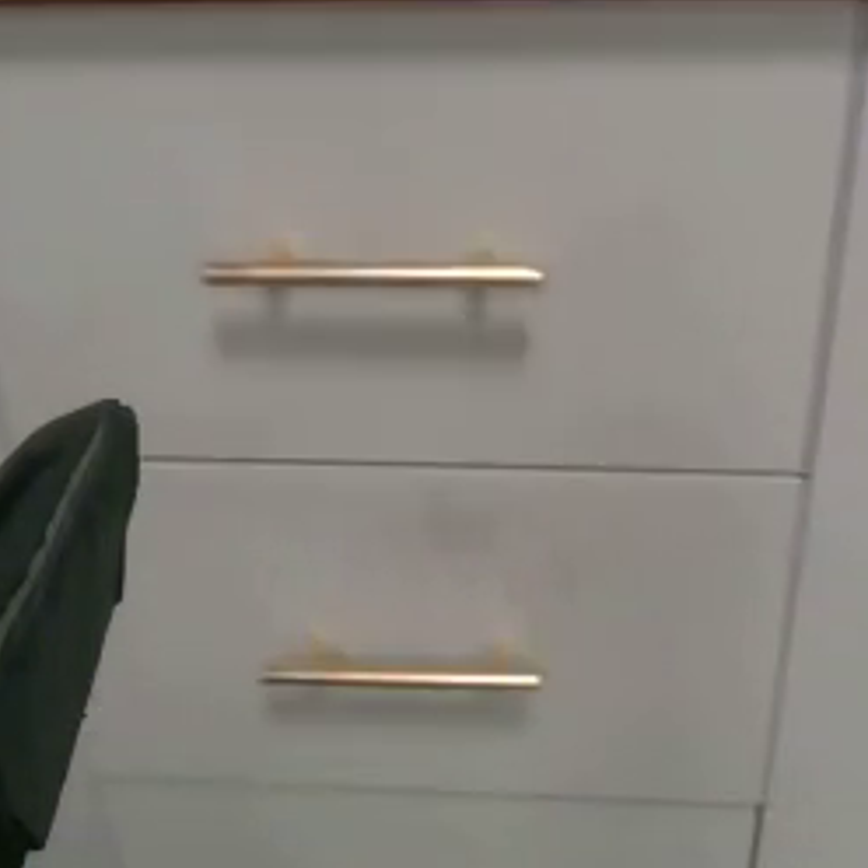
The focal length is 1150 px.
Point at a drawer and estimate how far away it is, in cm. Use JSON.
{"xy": [600, 141], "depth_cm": 46.4}
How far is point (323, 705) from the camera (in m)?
0.656
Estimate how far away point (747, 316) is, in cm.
49.9
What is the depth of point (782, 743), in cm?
63.5
